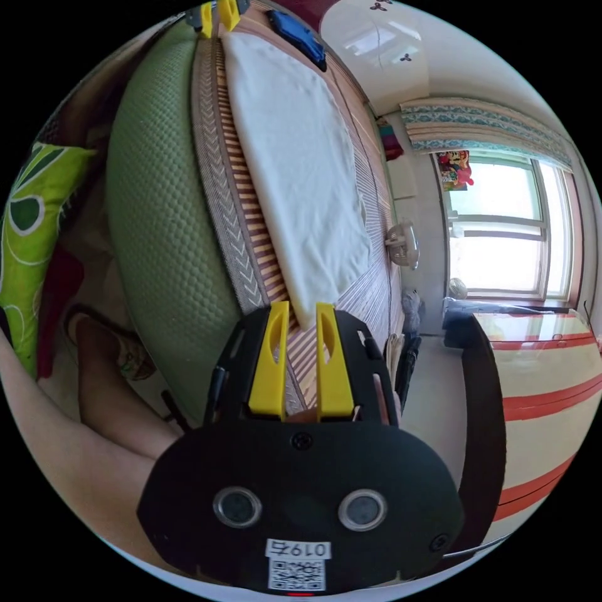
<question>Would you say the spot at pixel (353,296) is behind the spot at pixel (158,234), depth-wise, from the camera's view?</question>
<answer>Yes.</answer>
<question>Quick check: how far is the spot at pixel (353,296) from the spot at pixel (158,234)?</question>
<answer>Approx. 49.0 cm.</answer>
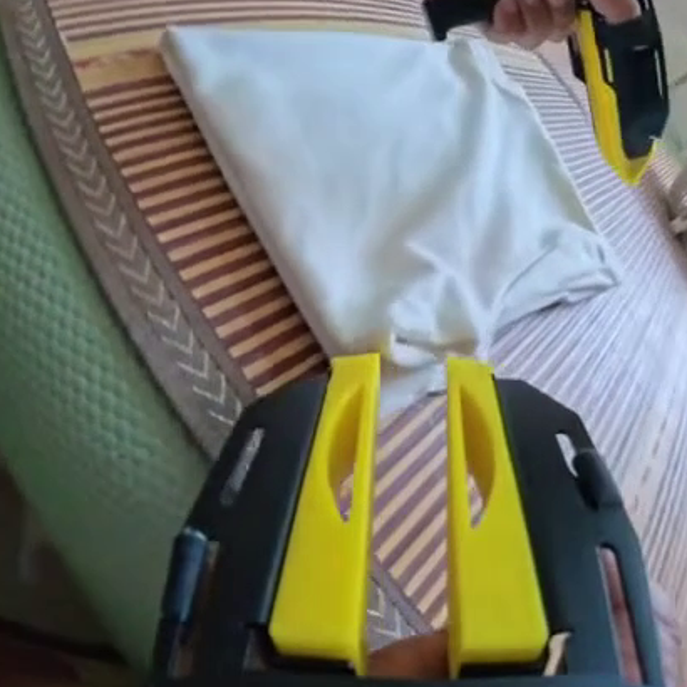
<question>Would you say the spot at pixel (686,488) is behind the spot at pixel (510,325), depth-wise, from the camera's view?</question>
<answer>Yes.</answer>
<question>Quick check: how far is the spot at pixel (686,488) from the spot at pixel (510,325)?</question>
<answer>Approx. 39.3 cm.</answer>
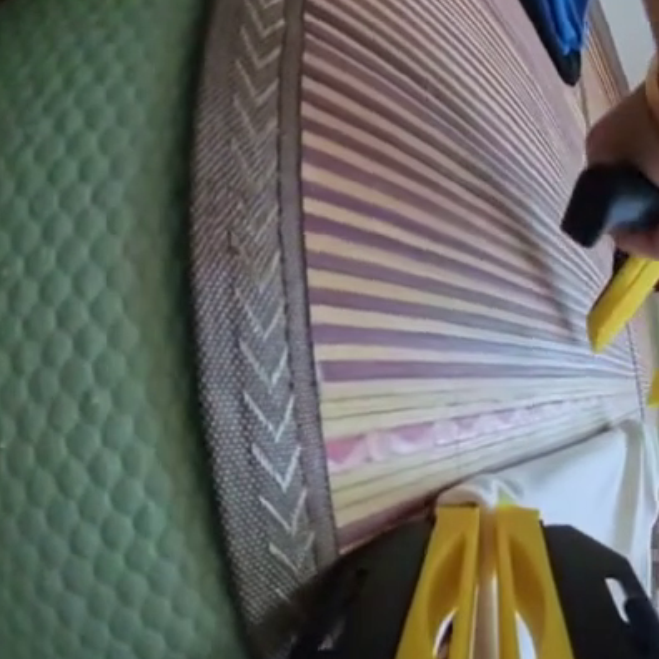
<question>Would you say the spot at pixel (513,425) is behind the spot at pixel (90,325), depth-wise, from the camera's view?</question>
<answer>Yes.</answer>
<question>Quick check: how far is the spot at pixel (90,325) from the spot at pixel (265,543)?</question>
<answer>Approx. 9.3 cm.</answer>
